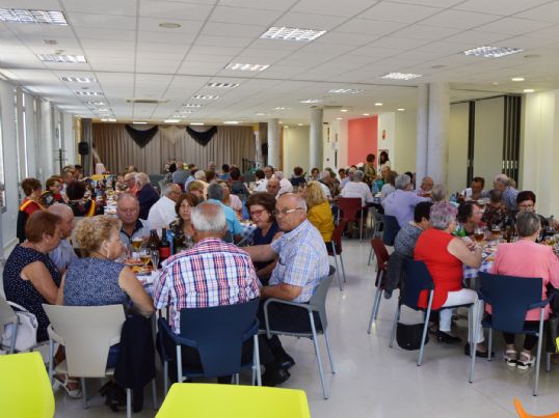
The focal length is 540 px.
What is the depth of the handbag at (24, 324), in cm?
343.7
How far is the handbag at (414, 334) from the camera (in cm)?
447.3
